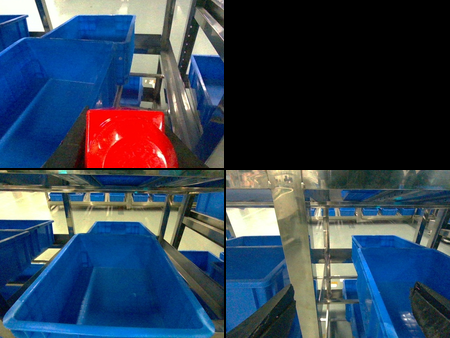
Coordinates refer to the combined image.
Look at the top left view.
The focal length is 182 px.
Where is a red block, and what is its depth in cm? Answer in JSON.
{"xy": [127, 145], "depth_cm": 6.4}
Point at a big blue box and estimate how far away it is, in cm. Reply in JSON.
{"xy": [7, 90], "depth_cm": 54.7}
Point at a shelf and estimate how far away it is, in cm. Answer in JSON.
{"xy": [175, 76], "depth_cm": 68.4}
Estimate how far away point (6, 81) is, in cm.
53.7
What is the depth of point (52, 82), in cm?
65.2
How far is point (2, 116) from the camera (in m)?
0.529
